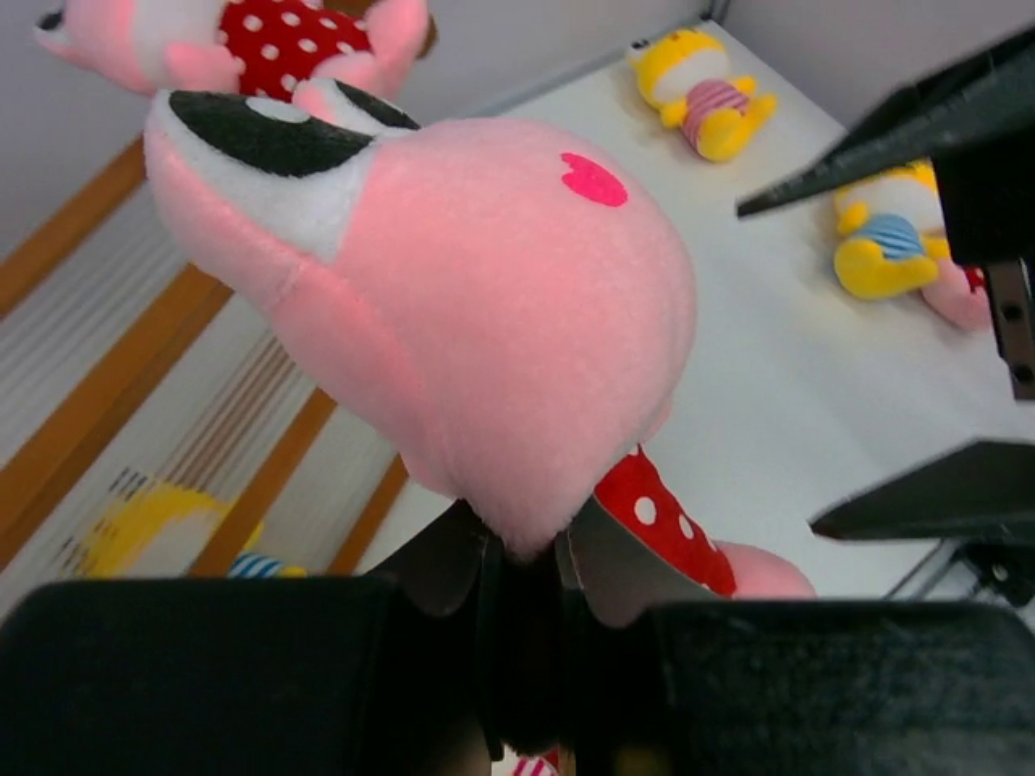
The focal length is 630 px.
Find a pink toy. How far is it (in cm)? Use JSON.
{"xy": [249, 47], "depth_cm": 33.4}
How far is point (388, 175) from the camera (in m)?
0.094
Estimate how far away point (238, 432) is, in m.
0.599
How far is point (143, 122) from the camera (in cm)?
57.7
